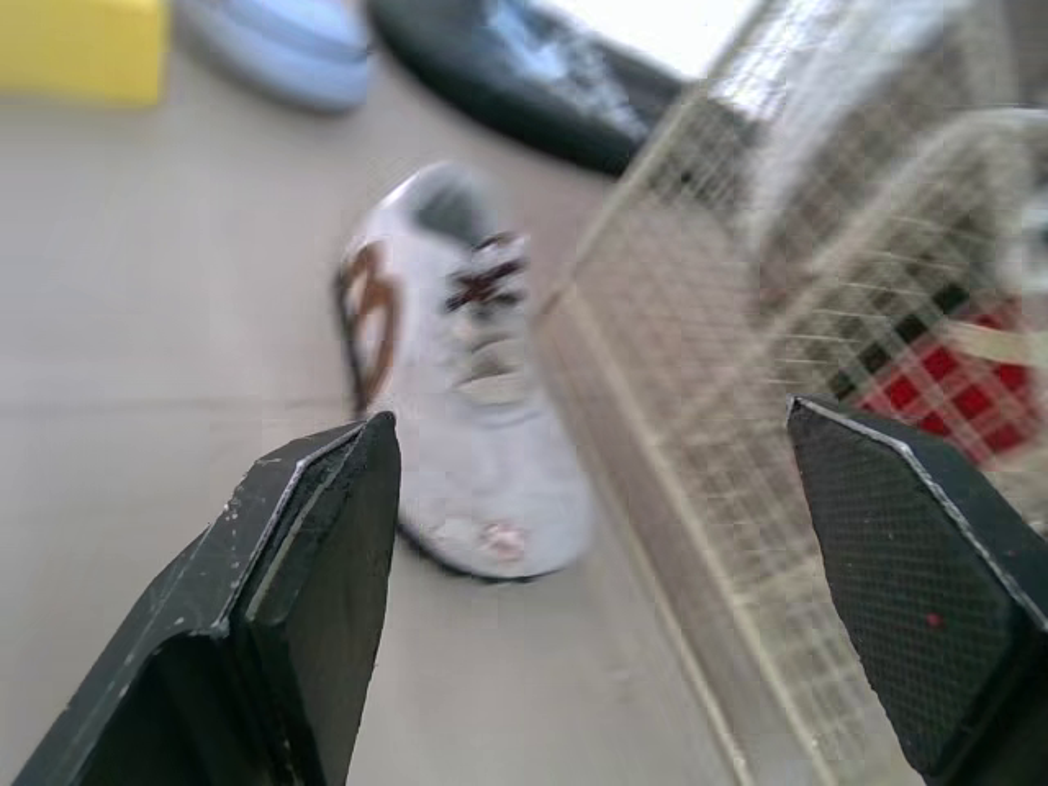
Would you mind estimating how wide the loose white shoe is in centimetres? For the loose white shoe, the width is 7.4 centimeters.
